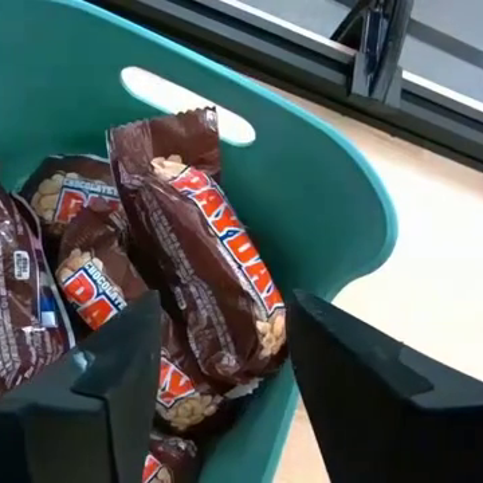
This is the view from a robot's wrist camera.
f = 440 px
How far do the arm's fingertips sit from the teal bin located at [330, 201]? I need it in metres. 0.053 meters
